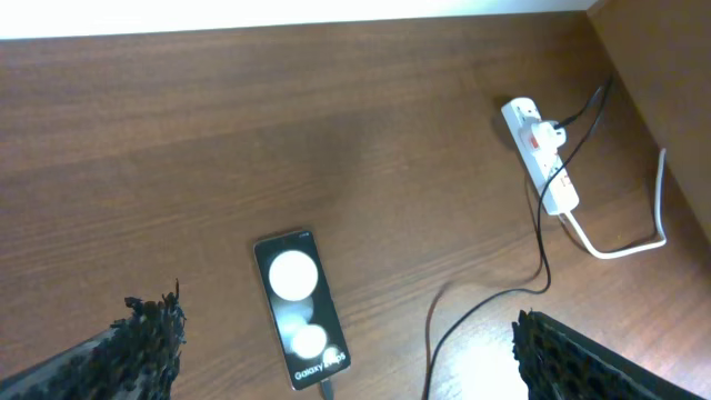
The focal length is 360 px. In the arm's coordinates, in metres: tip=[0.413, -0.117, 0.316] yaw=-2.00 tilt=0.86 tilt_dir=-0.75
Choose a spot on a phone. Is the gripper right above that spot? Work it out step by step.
Phone: pixel (314, 349)
Going straight down, the gripper lands at: (246, 329)
Error right in the image ≈ 0.075 m
Error up in the image ≈ -0.020 m
Image right, in the arm's axes = (cos(yaw), sin(yaw)) = (cos(-2.00), sin(-2.00)) = (-0.416, -0.909)
Image up, in the arm's axes = (-sin(yaw), cos(yaw)) = (0.909, -0.416)
Move = error right · image right + error up · image up = 0.075 · (-0.416, -0.909) + (-0.020) · (0.909, -0.416) = (-0.049, -0.060) m
Goal = tip + move = (0.413, -0.117) + (-0.049, -0.060) = (0.364, -0.177) m
Length of the move = √((-0.049)² + (-0.060)²) = 0.077 m
Lined up (within 0.02 m)? 0.077 ≥ 0.02, so no
